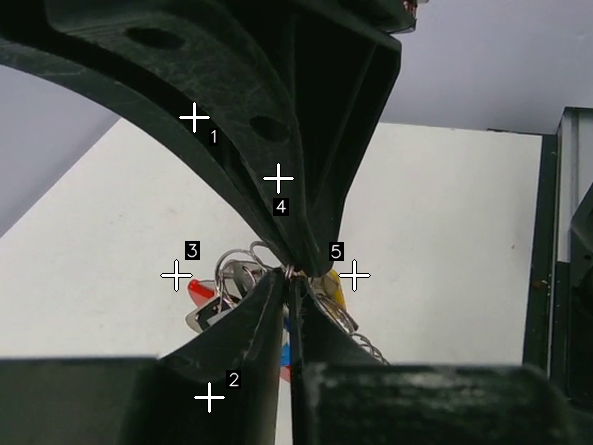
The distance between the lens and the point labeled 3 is 507 mm.
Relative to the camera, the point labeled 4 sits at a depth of 105 mm.
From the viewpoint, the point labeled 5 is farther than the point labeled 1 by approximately 361 mm.
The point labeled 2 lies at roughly 45 mm from the camera.
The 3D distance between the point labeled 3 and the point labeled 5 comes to 215 mm.
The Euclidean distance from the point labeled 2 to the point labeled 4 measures 67 mm.
